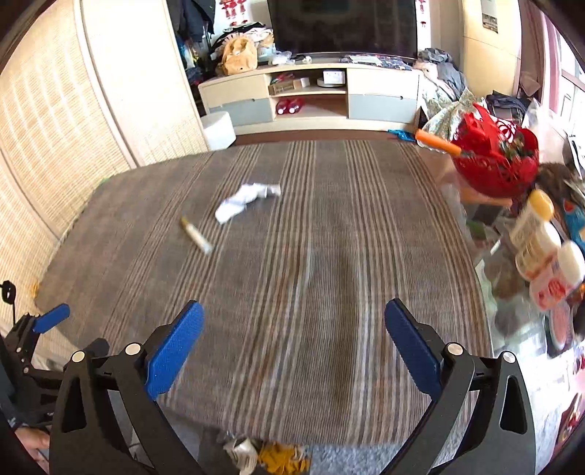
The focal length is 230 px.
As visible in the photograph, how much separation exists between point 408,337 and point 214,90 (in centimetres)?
165.4

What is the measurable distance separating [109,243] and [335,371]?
1.572 ft

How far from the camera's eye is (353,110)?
4.017 ft

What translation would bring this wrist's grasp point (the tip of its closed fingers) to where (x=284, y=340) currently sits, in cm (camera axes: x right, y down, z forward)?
(-0.9, 6.7, 8.9)

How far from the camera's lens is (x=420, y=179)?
0.35 meters

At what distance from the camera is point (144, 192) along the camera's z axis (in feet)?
1.51

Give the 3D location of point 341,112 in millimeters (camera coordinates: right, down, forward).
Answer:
(339, -878, 1336)

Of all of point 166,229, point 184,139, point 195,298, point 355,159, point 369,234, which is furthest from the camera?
point 184,139

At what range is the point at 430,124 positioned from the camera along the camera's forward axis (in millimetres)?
1050

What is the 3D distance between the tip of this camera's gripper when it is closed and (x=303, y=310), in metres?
0.12

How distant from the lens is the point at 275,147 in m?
0.48

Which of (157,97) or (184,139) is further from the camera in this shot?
(184,139)

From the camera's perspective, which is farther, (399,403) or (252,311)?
(252,311)

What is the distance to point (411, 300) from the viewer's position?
0.728 feet

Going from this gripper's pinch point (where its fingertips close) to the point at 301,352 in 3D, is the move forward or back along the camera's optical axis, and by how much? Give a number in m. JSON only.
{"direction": "forward", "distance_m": 0.078}

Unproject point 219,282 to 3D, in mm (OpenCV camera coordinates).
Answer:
(-92, 53, 273)

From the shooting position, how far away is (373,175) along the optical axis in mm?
370

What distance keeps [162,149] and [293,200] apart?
0.82m

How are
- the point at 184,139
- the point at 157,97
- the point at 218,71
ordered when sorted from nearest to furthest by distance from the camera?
the point at 157,97, the point at 184,139, the point at 218,71

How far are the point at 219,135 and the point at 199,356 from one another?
128.8cm

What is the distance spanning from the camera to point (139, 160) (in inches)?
28.33

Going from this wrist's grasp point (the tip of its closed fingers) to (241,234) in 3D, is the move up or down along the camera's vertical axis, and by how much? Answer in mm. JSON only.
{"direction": "up", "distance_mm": 46}

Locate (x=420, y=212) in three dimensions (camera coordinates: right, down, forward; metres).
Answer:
(0.196, -0.043, 0.302)

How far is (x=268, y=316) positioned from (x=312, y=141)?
0.40 meters

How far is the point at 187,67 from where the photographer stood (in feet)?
4.38

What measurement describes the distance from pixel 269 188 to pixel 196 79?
1.71m

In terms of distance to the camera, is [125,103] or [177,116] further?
[177,116]
